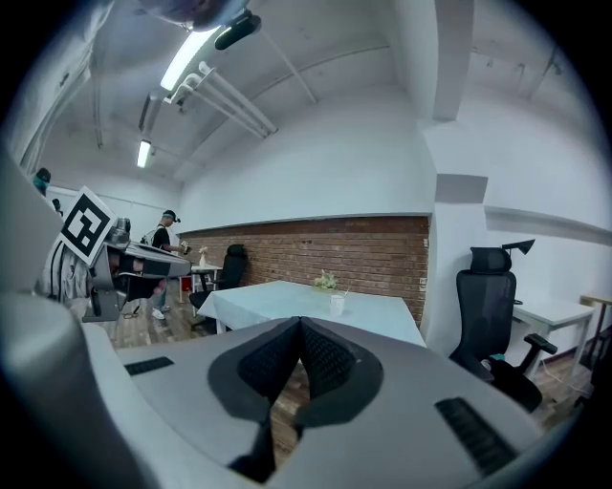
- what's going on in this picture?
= it's a wide fisheye view from a gripper in a workspace, with a covered table, some office chairs, a brick wall section and a person standing in the background.
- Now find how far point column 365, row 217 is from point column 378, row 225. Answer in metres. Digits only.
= 0.133
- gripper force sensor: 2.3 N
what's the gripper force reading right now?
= the gripper force sensor reads 2.3 N.
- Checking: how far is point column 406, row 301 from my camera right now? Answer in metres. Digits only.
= 0.972
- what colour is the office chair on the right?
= the chair on the right is black.
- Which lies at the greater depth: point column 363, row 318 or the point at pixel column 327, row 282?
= point at pixel column 327, row 282
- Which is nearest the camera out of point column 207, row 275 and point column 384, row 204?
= point column 384, row 204
